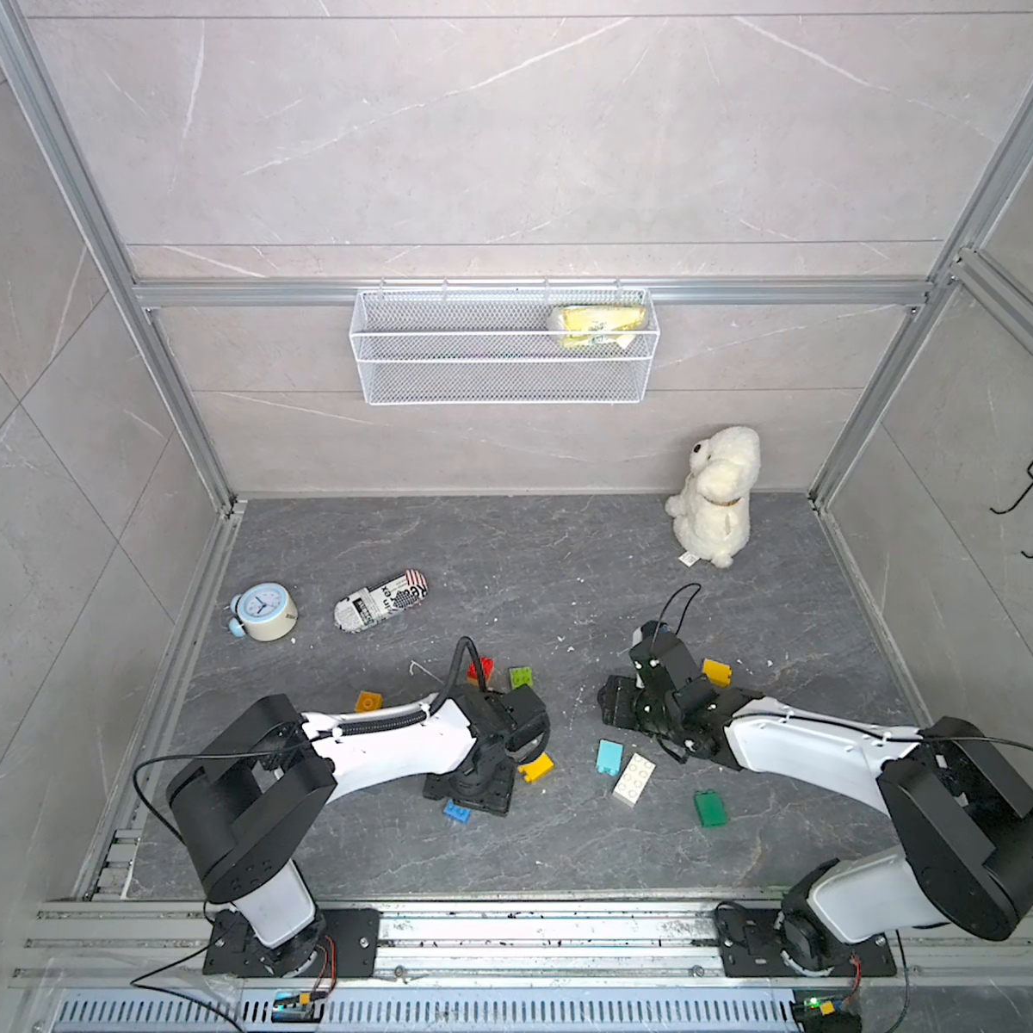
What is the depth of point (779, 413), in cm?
112.3
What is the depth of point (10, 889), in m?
0.748
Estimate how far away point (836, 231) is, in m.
0.886
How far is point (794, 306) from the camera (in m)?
0.978
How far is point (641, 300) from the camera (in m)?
0.928
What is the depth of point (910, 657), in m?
1.049
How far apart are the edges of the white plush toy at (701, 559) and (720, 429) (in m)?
0.226
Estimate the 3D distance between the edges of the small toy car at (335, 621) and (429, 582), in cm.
16.5
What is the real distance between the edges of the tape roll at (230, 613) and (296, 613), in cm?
10.3
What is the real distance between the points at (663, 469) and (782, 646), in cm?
39.8
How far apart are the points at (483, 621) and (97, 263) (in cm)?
77.0
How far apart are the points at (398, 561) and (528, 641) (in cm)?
28.2
